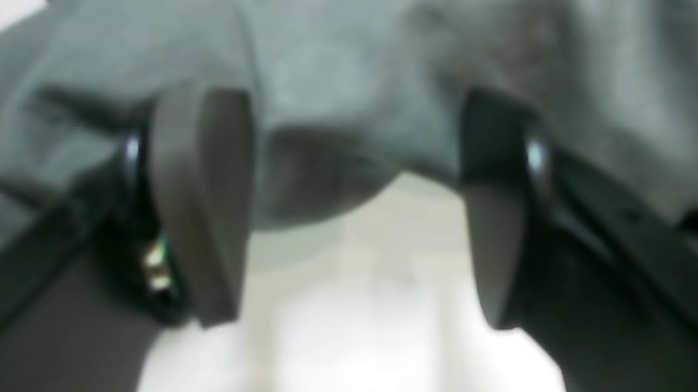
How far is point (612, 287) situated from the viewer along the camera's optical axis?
7.2 centimetres

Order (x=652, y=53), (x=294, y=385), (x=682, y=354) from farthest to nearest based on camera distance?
(x=294, y=385), (x=652, y=53), (x=682, y=354)

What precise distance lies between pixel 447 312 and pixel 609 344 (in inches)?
4.02

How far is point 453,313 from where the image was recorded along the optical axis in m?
0.17

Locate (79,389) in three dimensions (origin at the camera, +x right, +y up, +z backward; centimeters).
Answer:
(-3.4, -2.5, -7.5)

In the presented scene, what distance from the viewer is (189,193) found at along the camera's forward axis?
0.281 feet

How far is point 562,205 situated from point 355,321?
0.11m

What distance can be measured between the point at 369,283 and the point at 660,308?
11.8 centimetres

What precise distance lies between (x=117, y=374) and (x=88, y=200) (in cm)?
2.5

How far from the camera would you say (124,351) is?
0.09 m

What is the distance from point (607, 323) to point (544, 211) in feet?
0.06

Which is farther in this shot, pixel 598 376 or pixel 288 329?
pixel 288 329

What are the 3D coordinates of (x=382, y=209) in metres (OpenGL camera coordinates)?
(0.010, -0.004, -0.175)

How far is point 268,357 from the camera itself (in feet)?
0.61

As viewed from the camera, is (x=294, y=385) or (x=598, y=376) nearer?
(x=598, y=376)

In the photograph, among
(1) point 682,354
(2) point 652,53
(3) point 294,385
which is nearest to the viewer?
(1) point 682,354

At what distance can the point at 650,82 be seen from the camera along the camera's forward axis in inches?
5.31

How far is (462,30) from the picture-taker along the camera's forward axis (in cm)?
13.6

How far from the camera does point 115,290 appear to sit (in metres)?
0.08

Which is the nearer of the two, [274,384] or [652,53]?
[652,53]

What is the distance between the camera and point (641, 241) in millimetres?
72

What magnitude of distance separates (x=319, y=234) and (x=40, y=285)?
0.12m

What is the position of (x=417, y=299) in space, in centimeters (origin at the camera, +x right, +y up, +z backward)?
(2.1, -3.1, -17.5)
